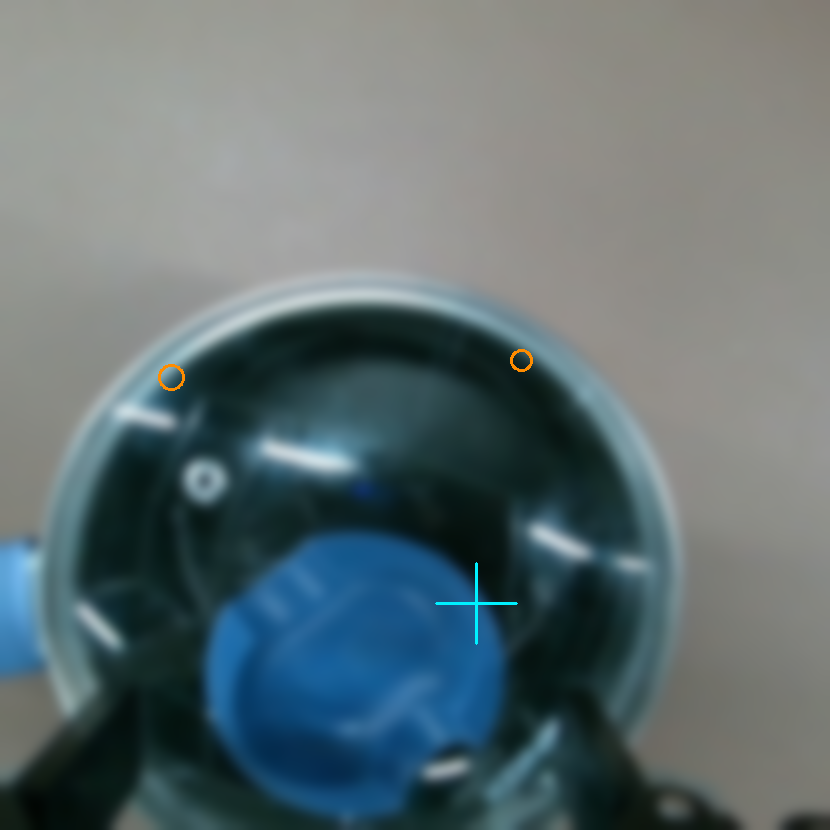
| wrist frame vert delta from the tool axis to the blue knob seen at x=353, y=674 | up 1.4 cm |
